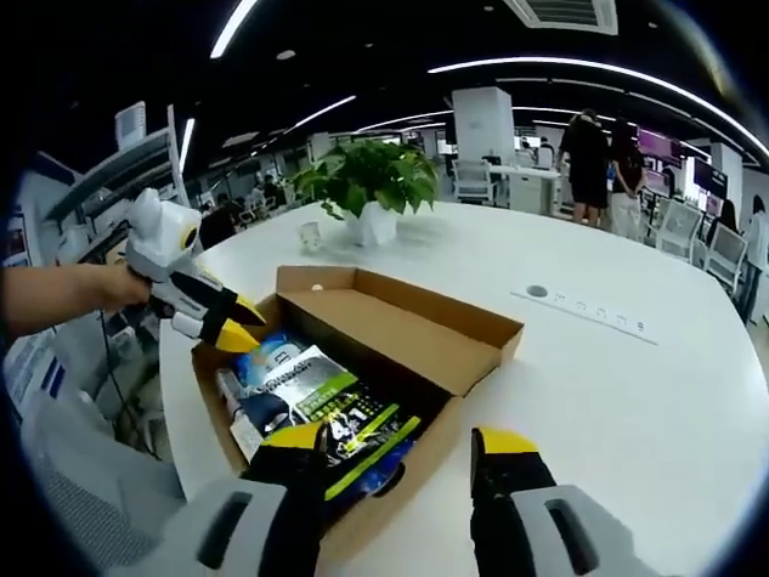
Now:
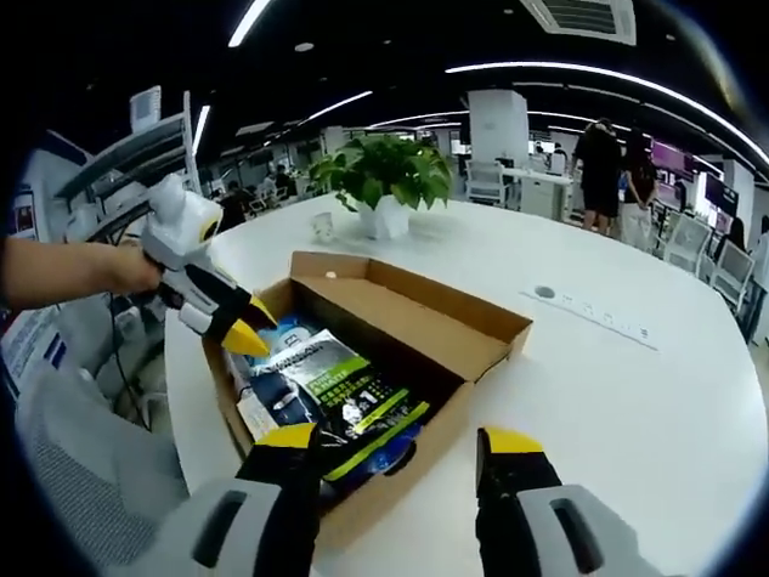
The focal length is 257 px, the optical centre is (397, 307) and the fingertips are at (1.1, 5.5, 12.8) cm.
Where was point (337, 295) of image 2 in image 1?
[323, 310]
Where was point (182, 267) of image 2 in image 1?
[168, 277]
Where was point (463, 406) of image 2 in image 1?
[454, 419]
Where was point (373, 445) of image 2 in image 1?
[365, 463]
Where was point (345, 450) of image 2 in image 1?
[337, 469]
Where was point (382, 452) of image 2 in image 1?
[374, 471]
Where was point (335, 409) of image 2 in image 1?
[327, 427]
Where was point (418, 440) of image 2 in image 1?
[409, 458]
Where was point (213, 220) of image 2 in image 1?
[191, 227]
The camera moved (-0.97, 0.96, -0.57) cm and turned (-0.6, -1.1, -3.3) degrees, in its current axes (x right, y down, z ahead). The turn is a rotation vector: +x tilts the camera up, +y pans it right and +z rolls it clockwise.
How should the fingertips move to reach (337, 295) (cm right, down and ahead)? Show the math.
Same point in image 1: (323, 310)
Lens distortion: small
Corrected for the turn = (323, 310) rotated by (0.6, 1.1, 3.3) degrees = (328, 303)
Parallax in x = 328 - 337 = -9 px, too small to triangulate
Depth by eye ~ 30.9 cm
Right of the camera ~ -7.4 cm
Down from the camera ~ -1.4 cm
Offset = (right, down, depth) - fingertips = (-7.4, -1.4, 30.9) - (1.1, 5.5, 12.8) = (-8.5, -6.9, 18.1) cm
Is that point where the fingertips would close? no
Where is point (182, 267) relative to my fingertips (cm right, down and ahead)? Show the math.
Same point in image 1: (168, 277)
Lens distortion: too large to triangulate
Depth by eye ~ 18.3 cm
Right of the camera ~ -20.8 cm
Down from the camera ~ -3.9 cm
Offset = (right, down, depth) - fingertips = (-20.8, -3.9, 18.3) - (1.1, 5.5, 12.8) = (-21.9, -9.4, 5.5) cm
Is that point where the fingertips would close? no
